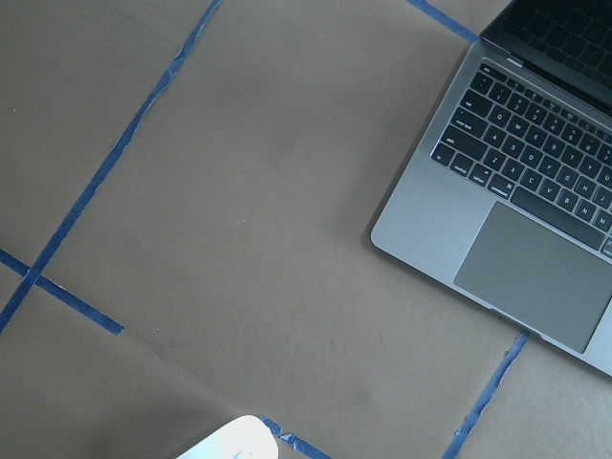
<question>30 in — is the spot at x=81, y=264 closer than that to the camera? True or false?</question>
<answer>True.</answer>
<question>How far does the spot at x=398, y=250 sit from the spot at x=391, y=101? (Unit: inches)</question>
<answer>roughly 5.3 in</answer>
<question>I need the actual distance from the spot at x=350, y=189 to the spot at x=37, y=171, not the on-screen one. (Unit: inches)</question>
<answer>It comes to 10.9 in.</answer>
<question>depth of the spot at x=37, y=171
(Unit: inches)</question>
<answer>That's 15.4 in.</answer>
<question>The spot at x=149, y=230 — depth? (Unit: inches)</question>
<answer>The spot at x=149, y=230 sits about 15.5 in away.</answer>
